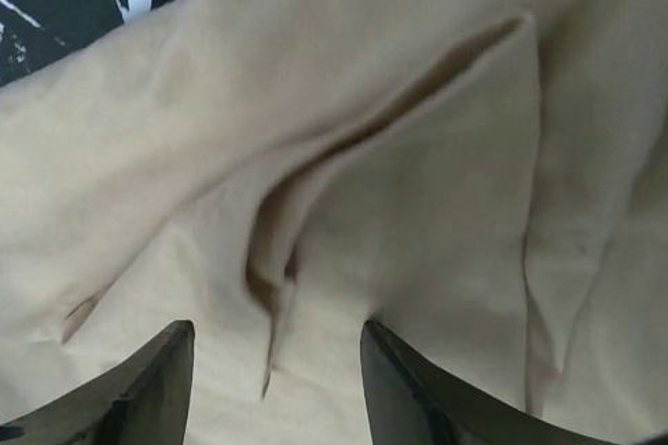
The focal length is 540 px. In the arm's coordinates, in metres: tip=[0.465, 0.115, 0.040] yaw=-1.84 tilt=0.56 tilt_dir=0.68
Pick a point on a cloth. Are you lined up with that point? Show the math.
Cloth: pixel (443, 133)
Spot straight below the gripper: (300, 301)
Error right in the picture ≈ 0.035 m
Error up in the picture ≈ 0.057 m
Picture right, in the arm's axes = (cos(yaw), sin(yaw)) = (cos(-1.84), sin(-1.84)) = (-0.266, -0.964)
Picture up, in the arm's axes = (-sin(yaw), cos(yaw)) = (0.964, -0.266)
Move = error right × picture right + error up × picture up = 0.035 × (-0.266, -0.964) + 0.057 × (0.964, -0.266) = (0.046, -0.049) m
Target = tip + move = (0.465, 0.115) + (0.046, -0.049) = (0.511, 0.066) m
Distance to move = √(0.046² + (-0.049)²) = 0.067 m
Lined up (within 0.02 m)? 0.067 ≥ 0.02, so no
